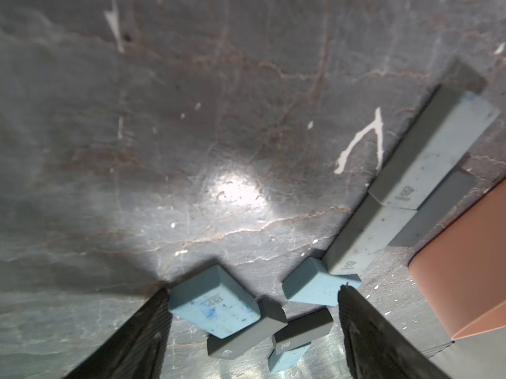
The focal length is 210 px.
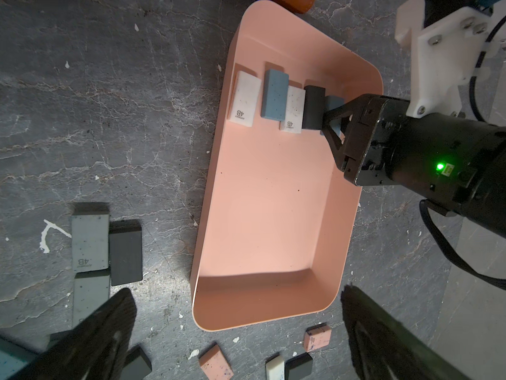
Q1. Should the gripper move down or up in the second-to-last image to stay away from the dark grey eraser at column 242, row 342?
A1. up

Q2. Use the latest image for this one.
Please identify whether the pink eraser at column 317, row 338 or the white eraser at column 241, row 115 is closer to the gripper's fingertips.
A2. the white eraser

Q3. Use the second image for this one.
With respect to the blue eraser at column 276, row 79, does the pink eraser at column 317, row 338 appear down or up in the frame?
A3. down

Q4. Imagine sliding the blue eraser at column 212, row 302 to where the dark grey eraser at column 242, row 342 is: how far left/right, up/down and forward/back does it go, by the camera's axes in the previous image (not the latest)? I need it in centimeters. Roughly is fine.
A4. right: 1 cm, then down: 4 cm, then forward: 3 cm

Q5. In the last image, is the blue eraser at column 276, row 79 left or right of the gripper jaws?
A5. right

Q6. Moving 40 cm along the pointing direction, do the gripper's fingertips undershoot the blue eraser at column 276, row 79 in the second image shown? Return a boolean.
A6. false

